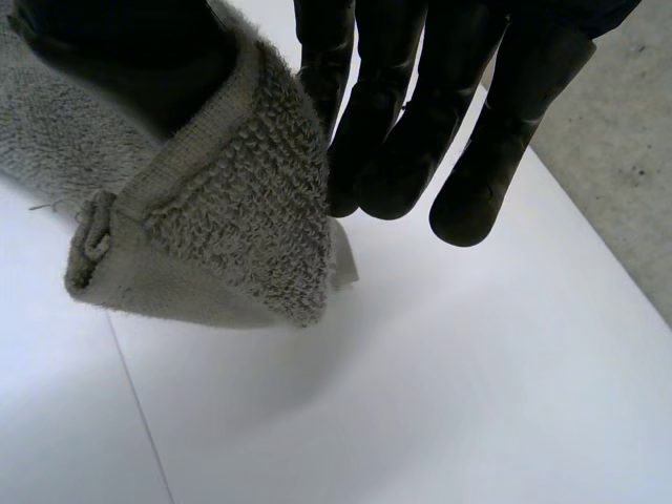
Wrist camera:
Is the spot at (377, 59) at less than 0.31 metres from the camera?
yes

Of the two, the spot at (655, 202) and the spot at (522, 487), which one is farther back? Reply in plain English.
I think the spot at (655, 202).

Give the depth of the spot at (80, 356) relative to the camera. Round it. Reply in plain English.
Roughly 0.17 metres.

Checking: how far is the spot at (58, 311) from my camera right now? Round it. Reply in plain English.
Depth: 0.18 metres.

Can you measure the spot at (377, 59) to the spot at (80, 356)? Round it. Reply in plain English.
It's about 0.16 metres.

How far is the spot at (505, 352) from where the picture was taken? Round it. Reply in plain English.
0.31 metres.

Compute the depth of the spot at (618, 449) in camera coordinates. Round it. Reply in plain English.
Close to 0.32 metres.

